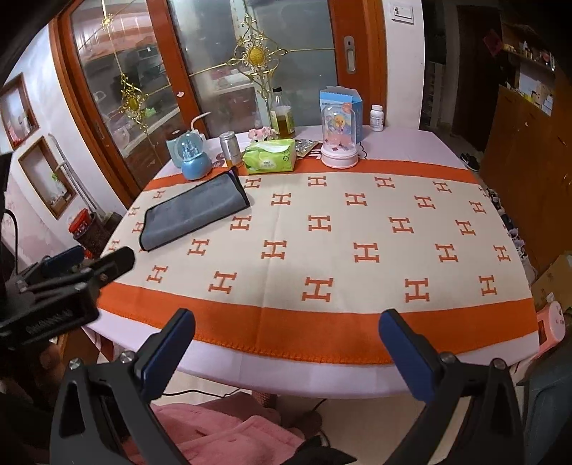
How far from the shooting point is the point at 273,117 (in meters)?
0.668

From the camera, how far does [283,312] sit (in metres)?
0.339

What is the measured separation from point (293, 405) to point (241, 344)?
783 millimetres

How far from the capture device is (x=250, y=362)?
295 mm

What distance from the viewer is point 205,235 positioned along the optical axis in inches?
18.76

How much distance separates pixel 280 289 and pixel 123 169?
1.417m

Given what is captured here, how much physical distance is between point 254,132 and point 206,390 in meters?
1.174

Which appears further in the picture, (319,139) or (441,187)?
(319,139)

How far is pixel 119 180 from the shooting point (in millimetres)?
1119

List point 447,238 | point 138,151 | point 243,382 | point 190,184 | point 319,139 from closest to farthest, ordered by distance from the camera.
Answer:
point 243,382, point 447,238, point 190,184, point 319,139, point 138,151

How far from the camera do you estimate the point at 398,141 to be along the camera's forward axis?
644 mm

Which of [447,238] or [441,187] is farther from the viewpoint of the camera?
[441,187]

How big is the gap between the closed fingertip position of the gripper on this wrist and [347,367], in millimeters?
216

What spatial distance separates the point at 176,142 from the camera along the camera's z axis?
22.13 inches

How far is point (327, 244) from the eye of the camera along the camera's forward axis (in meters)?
0.411

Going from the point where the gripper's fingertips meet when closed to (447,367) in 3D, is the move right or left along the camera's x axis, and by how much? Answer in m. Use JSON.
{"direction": "right", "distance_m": 0.065}

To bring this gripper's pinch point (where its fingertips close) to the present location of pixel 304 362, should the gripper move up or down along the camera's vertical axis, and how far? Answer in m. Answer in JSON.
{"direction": "down", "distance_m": 0.133}

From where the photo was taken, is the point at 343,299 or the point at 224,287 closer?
the point at 343,299

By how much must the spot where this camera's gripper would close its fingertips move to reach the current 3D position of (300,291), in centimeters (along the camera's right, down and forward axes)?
(2.2, 3.9, 23.0)

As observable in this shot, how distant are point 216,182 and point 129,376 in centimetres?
60.1

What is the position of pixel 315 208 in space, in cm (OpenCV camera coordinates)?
(6.3, -8.3, 47.7)

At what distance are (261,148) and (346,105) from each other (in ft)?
0.950

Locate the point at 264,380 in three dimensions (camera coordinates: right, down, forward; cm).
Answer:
(-3.3, 19.7, 27.5)

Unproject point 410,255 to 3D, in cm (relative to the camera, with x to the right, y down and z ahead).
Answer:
(23.3, 1.8, 36.5)

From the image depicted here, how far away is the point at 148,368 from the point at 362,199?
19.50 inches

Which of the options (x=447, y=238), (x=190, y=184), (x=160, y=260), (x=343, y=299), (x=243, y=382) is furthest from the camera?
(x=190, y=184)

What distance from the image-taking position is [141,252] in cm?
48.0
